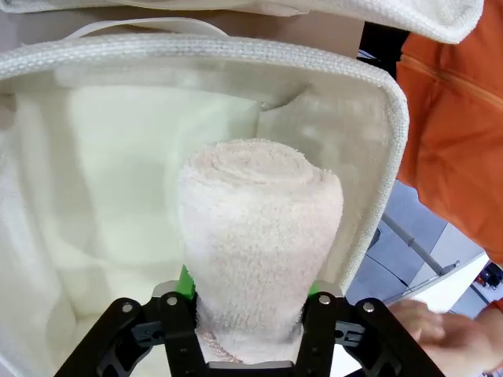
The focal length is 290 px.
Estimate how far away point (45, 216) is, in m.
0.182
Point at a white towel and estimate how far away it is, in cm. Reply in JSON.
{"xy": [261, 211], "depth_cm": 8.4}
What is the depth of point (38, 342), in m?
0.155
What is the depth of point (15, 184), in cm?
14.3
